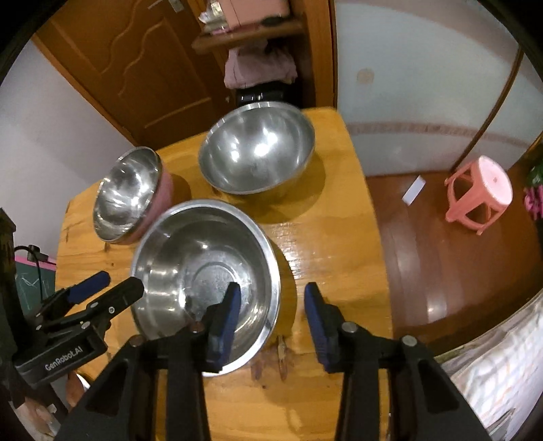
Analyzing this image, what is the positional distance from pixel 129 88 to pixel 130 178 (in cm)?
119.8

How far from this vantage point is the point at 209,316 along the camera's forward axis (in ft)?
0.286

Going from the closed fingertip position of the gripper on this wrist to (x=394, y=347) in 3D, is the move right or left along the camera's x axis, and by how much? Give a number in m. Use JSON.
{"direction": "right", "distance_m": 0.050}

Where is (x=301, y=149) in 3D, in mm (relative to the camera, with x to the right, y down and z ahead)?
(26, -74, 172)

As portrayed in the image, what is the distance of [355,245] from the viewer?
0.187 metres

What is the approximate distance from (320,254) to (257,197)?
0.259 ft

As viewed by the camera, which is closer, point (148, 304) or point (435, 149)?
point (148, 304)

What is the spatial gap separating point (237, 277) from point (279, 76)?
755mm

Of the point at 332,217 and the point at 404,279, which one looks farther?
the point at 404,279

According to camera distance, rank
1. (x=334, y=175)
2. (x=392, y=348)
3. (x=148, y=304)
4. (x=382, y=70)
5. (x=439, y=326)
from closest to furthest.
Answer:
1. (x=392, y=348)
2. (x=148, y=304)
3. (x=334, y=175)
4. (x=382, y=70)
5. (x=439, y=326)

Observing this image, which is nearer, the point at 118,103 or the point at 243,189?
the point at 243,189

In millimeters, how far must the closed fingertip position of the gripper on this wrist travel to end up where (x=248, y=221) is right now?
58

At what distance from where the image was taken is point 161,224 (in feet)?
0.593

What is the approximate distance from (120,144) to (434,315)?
213.4 centimetres

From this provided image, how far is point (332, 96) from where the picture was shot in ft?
1.501

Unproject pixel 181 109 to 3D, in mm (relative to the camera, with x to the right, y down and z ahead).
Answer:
(-590, -805, 1075)

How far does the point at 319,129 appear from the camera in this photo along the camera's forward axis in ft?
0.773

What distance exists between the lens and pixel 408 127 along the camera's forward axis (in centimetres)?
56.7

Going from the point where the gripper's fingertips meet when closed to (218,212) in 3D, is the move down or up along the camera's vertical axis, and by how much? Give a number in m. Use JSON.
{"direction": "up", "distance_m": 0.054}

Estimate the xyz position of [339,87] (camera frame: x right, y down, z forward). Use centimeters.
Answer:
(18.3, -39.7, 43.9)

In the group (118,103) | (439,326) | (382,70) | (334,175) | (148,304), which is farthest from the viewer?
(118,103)

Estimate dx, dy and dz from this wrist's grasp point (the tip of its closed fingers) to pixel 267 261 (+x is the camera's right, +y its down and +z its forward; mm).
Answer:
(-4, -16, 18)

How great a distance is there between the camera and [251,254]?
17.5 centimetres

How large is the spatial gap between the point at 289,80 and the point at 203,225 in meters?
0.744

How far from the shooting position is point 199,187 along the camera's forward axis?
0.246 meters

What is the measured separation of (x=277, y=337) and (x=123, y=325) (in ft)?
0.718

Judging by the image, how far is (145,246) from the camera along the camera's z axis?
0.588 feet
